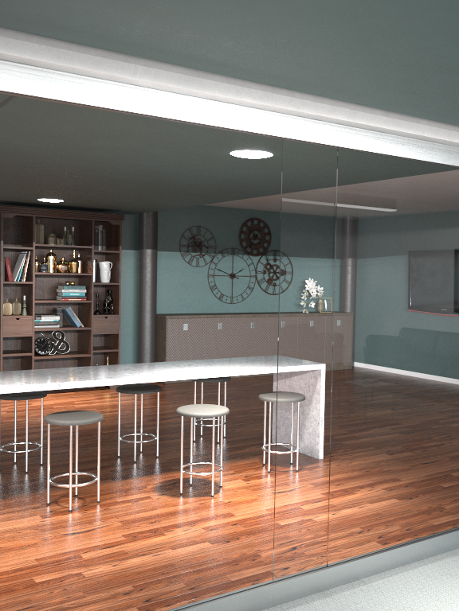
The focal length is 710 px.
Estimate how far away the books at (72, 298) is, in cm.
789.6
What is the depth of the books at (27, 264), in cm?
756.3
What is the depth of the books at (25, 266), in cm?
755.5
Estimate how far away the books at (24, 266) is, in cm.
755.3
